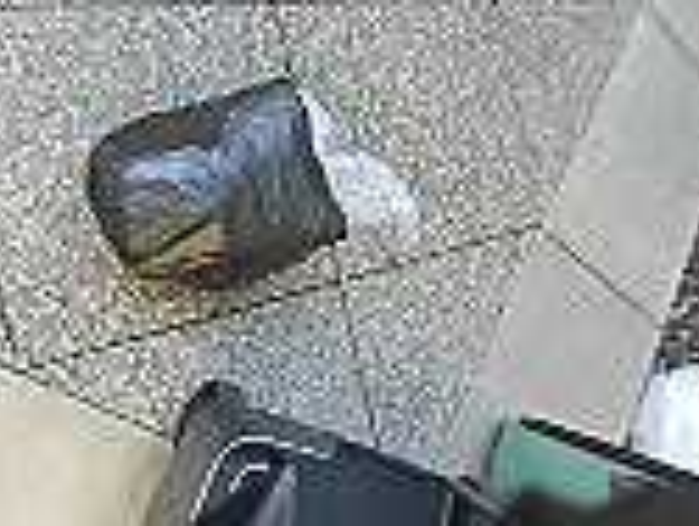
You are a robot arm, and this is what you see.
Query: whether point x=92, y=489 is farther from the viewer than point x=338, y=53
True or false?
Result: false
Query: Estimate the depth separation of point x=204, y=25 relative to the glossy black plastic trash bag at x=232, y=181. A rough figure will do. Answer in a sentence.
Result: The distance from the camera to point x=204, y=25 exceeds that to the glossy black plastic trash bag at x=232, y=181 by 8 inches.
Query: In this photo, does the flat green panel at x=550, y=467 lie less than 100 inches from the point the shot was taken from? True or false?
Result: true
